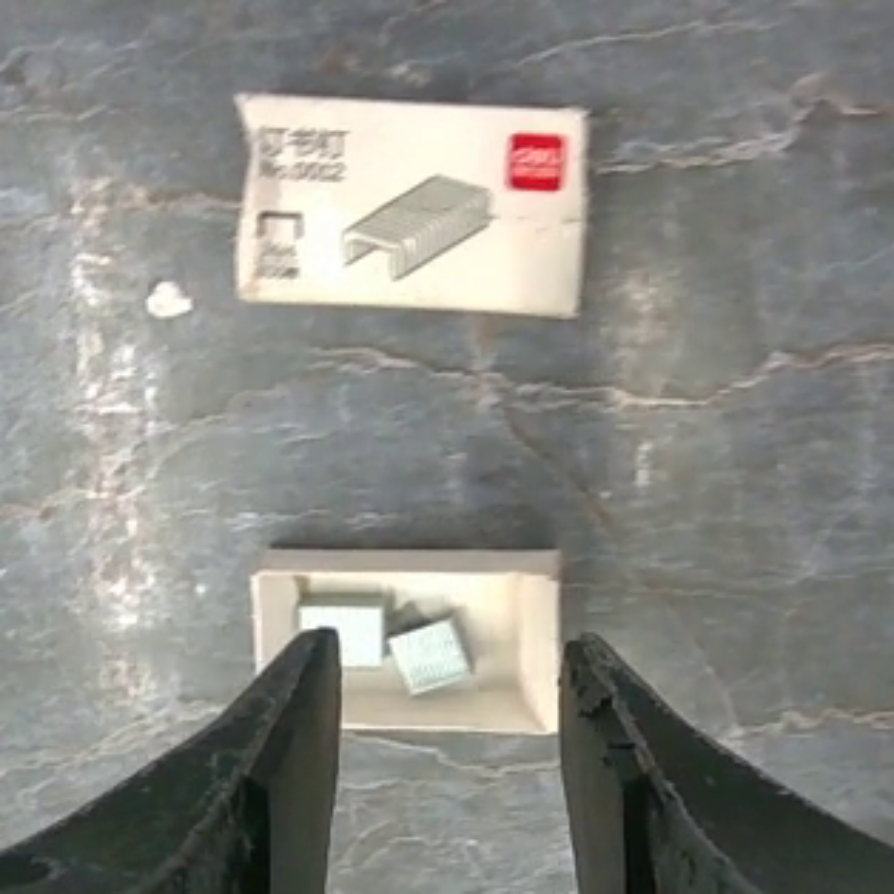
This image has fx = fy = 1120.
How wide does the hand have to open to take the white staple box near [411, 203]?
About 3 centimeters.

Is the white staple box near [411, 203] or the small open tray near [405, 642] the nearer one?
The white staple box.

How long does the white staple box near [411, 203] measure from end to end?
About 5 centimeters.

